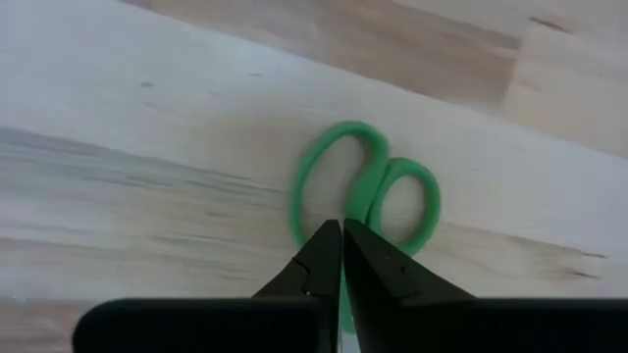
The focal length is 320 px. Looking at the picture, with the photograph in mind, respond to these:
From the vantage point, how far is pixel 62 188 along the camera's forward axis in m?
0.10

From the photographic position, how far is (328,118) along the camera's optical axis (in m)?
0.11

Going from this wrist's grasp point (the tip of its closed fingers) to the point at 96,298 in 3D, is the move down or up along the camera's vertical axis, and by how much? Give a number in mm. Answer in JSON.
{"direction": "down", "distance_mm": 21}

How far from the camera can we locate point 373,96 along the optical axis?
0.365ft

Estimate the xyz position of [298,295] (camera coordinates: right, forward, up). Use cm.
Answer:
(-0.3, 5.8, -2.1)

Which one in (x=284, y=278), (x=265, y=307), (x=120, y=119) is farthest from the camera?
(x=120, y=119)

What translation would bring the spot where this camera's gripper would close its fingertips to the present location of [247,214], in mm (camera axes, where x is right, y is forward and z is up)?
(-34, 0, 7)

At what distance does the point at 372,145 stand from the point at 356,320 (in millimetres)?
58

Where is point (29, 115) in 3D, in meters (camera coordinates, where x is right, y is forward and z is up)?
(-0.084, 0.092, 0.019)

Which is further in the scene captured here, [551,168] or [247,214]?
[551,168]

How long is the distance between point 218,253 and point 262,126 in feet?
0.15

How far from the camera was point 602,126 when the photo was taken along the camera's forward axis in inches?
5.21

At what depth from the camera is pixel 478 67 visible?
11.7 centimetres

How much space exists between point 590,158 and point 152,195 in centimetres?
17.3

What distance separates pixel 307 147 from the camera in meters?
0.11

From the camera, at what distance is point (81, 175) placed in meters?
0.10

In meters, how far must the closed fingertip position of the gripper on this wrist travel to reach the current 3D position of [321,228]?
0.02

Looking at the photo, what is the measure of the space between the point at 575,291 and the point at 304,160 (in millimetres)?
141

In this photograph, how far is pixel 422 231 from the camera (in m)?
0.12

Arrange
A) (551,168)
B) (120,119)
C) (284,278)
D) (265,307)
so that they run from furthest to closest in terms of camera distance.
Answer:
(551,168)
(120,119)
(284,278)
(265,307)

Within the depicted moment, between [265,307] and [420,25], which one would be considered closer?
[265,307]

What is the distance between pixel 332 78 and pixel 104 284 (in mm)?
102

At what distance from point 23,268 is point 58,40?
7.1cm

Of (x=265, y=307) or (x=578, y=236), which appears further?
(x=578, y=236)

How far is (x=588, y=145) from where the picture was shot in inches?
5.21

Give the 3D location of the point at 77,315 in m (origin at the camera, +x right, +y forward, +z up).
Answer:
(-0.079, 0.104, -0.045)

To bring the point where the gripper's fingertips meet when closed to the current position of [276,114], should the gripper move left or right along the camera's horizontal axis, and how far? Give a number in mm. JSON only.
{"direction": "left", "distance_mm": 23}
